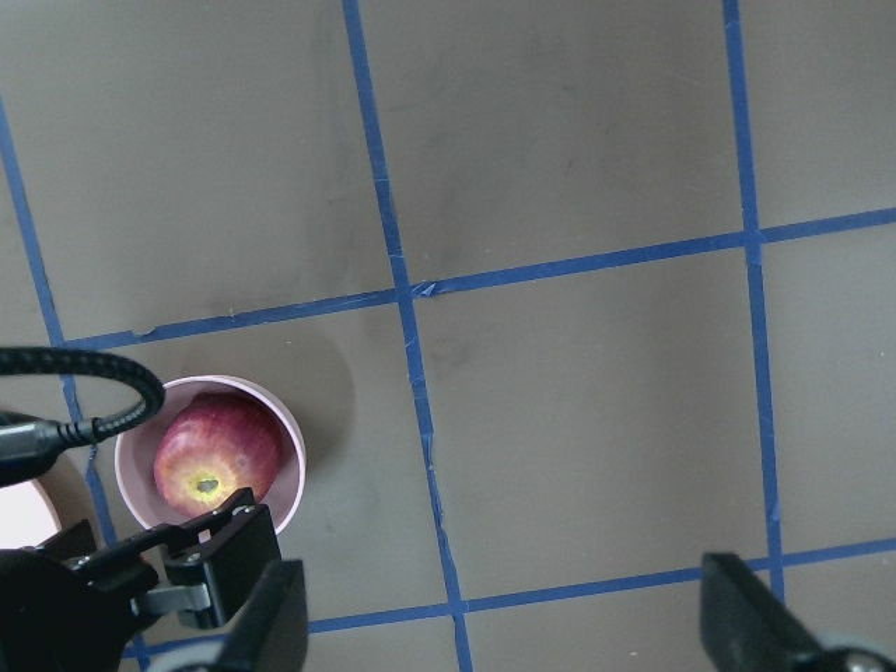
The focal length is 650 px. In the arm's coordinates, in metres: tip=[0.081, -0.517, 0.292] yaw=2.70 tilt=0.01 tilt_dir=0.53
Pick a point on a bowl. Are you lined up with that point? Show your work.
Bowl: at (137, 444)
Spot straight below the gripper: (474, 373)
Offset right in the picture ≈ -0.221 m
Offset up in the picture ≈ -0.036 m
Picture right, in the arm's axes = (cos(yaw), sin(yaw)) = (cos(2.70), sin(2.70)) = (-0.904, 0.427)
Picture up, in the arm's axes = (-sin(yaw), cos(yaw)) = (-0.427, -0.904)
Move = offset right * picture right + offset up * picture up = -0.221 * (-0.904, 0.427) + (-0.036) * (-0.427, -0.904) = (0.215, -0.062) m
Goal = tip + move = (0.081, -0.517) + (0.215, -0.062) = (0.296, -0.579) m
Length of the move = sqrt(0.215^2 + (-0.062)^2) = 0.224 m
Lined up (within 0.02 m)? 0.224 >= 0.02, so no
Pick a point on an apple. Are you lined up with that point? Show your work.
Apple: at (219, 448)
Spot straight below the gripper: (474, 373)
Offset right in the picture ≈ -0.156 m
Offset up in the picture ≈ -0.031 m
Picture right, in the arm's axes = (cos(yaw), sin(yaw)) = (cos(2.70), sin(2.70)) = (-0.904, 0.427)
Picture up, in the arm's axes = (-sin(yaw), cos(yaw)) = (-0.427, -0.904)
Move = offset right * picture right + offset up * picture up = -0.156 * (-0.904, 0.427) + (-0.031) * (-0.427, -0.904) = (0.154, -0.039) m
Goal = tip + move = (0.081, -0.517) + (0.154, -0.039) = (0.235, -0.556) m
Length of the move = sqrt(0.154^2 + (-0.039)^2) = 0.159 m
Lined up (within 0.02 m)? 0.159 >= 0.02, so no
